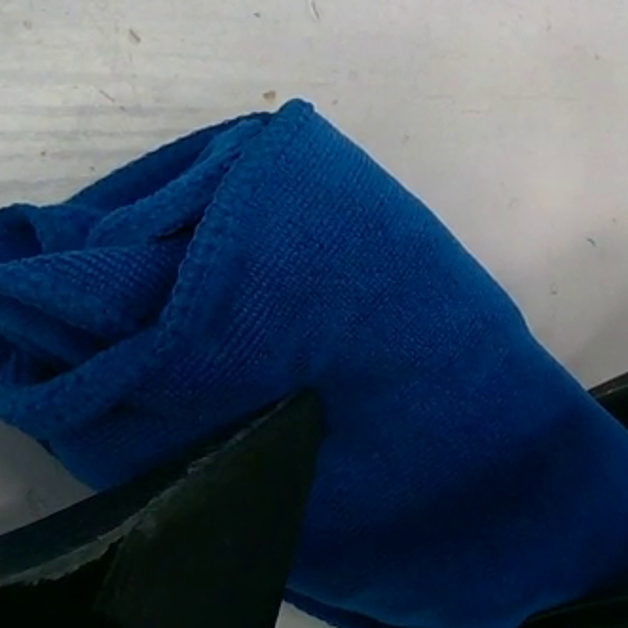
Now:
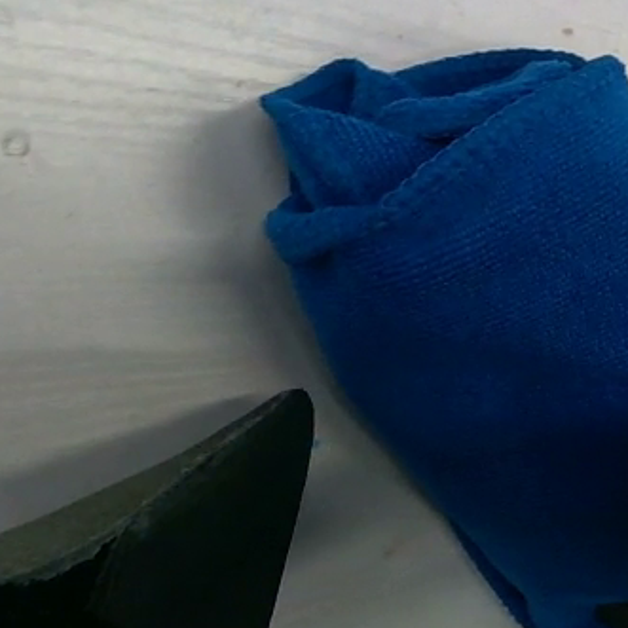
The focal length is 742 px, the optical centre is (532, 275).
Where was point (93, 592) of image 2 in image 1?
on the gripper
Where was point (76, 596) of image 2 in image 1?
on the gripper
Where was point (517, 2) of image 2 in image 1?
[194, 78]
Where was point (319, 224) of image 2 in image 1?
moved
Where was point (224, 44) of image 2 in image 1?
out of view
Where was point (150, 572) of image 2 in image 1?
on the gripper
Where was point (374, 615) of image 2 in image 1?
out of view
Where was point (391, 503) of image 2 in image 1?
out of view
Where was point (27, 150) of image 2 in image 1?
out of view
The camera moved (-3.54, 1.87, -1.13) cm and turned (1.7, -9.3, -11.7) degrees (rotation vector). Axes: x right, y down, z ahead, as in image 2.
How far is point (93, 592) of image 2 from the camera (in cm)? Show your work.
In image 1: it moves with the camera, so can't triangulate
Depth by eye ≈ 7.1 cm
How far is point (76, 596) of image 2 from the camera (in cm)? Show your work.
In image 1: it moves with the camera, so can't triangulate
Depth by eye ≈ 6.8 cm
